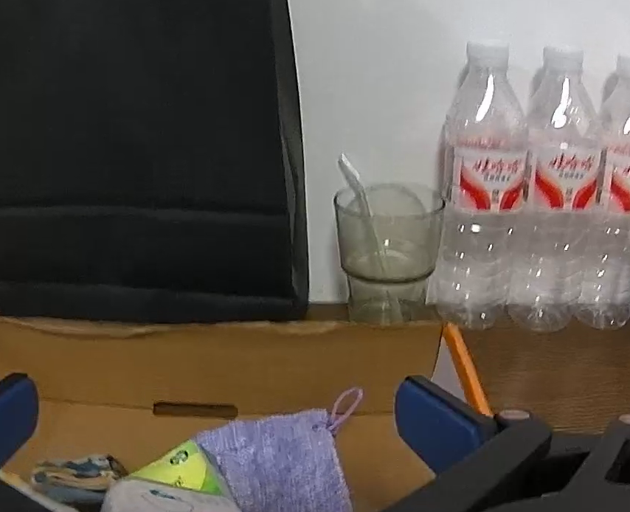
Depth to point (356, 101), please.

43.9 centimeters

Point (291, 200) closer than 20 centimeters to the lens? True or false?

false

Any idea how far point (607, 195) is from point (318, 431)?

29.1 centimeters

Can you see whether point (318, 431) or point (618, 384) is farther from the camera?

point (618, 384)

